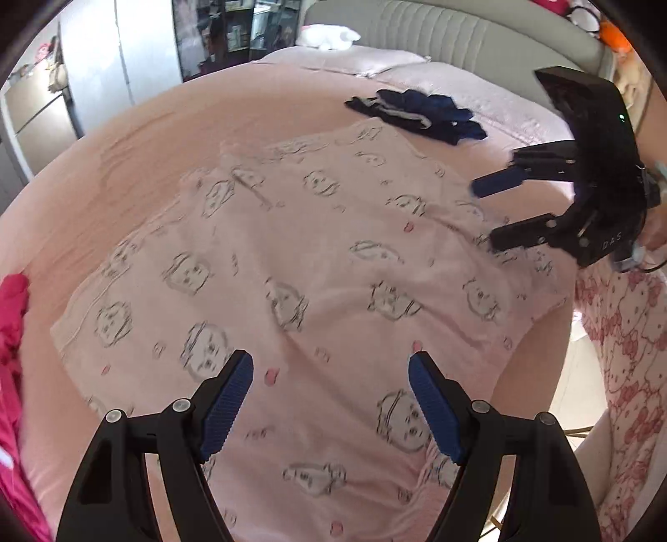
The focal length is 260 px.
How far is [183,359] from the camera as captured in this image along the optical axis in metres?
0.143

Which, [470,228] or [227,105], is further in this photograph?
[227,105]

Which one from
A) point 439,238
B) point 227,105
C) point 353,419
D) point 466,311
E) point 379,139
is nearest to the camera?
point 353,419

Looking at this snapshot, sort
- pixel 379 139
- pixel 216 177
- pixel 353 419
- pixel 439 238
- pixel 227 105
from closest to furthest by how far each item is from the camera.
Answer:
pixel 353 419, pixel 439 238, pixel 216 177, pixel 379 139, pixel 227 105

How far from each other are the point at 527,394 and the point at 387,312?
0.130 meters

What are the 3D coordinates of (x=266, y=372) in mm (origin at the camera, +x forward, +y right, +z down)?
(144, -38, 52)

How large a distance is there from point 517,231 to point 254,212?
9.28 inches

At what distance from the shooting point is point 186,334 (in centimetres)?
15.2

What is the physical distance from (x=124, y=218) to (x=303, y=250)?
0.226 meters

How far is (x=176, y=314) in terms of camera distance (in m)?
0.160

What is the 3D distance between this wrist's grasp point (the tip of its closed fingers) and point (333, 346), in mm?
24

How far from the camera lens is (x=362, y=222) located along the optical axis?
0.216 m

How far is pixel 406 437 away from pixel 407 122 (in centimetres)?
42.8

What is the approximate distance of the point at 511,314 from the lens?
172 mm

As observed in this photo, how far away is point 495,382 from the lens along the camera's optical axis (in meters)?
0.143

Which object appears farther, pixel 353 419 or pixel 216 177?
pixel 216 177

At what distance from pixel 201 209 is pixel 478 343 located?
26.7cm

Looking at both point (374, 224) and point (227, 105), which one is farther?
point (227, 105)

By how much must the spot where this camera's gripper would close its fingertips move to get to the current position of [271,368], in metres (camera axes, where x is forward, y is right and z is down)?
(0.014, -0.035, 0.015)

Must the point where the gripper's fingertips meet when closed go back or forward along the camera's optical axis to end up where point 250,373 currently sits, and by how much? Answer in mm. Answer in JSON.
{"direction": "back", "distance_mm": 24}

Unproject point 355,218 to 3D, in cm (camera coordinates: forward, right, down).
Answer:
(21.8, 2.2, -5.7)

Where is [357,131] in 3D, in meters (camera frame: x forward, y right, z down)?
(0.328, 0.040, -0.225)

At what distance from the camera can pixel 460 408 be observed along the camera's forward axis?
2.72 inches

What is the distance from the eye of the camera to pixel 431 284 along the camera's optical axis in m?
0.183

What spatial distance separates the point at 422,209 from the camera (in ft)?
0.760

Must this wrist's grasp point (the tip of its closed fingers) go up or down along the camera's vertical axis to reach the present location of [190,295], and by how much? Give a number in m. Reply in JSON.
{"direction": "up", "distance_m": 0.027}

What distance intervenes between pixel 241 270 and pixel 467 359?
0.173m
